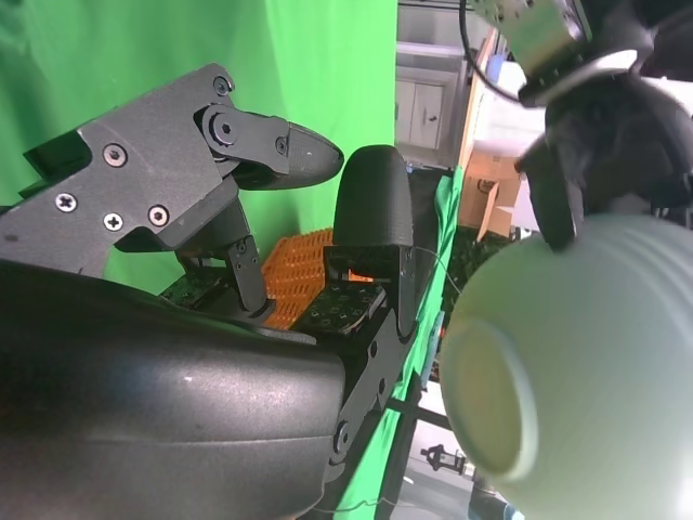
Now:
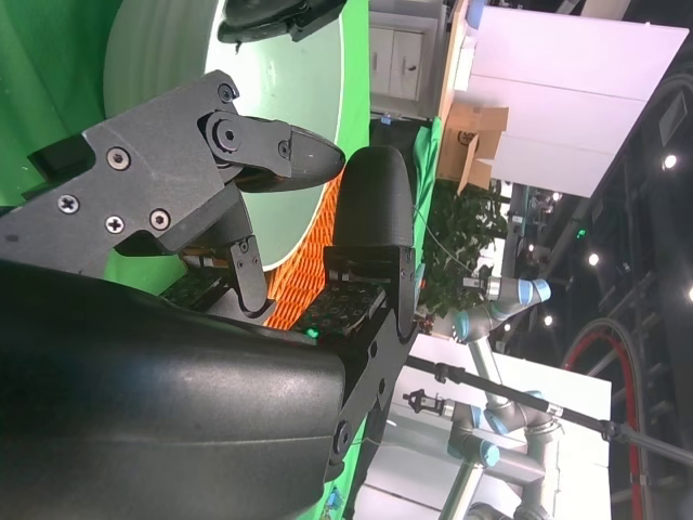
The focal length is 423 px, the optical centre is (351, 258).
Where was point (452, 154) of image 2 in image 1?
[472, 201]
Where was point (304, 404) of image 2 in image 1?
moved
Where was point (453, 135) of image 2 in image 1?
[473, 183]
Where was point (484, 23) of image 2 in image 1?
[503, 77]
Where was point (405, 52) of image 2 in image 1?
[426, 103]
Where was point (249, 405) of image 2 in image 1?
moved
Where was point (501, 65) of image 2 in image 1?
[521, 116]
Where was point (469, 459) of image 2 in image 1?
out of view
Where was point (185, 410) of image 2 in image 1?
on the gripper
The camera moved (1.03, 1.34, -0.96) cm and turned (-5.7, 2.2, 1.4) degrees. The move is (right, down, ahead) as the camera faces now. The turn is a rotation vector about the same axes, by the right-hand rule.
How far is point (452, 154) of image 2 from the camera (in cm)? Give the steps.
In image 1: (472, 201)
Lens distortion: small
Corrected for the turn = (472, 201) rotated by (5.7, -2.2, -1.4) degrees = (455, 155)
Shift in x = 455 - 452 = 3 px, too small to triangulate
Estimated depth ≈ 224.9 cm
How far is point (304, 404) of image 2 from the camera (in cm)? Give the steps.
In image 1: it moved, so can't triangulate
Estimated depth ≈ 10.0 cm
